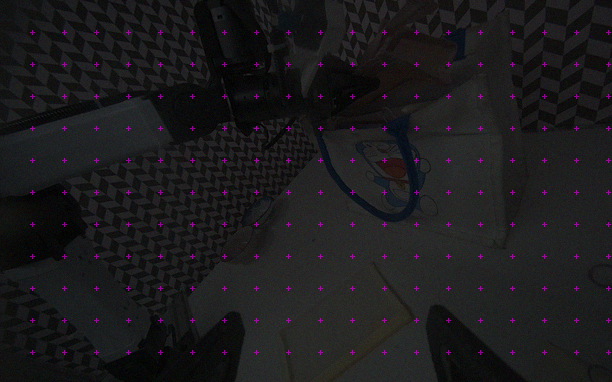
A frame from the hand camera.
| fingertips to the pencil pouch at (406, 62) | 4in to the right, then 4in up, then 10in forward |
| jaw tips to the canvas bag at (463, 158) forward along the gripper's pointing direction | 8in |
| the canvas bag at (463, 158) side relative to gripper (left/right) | right |
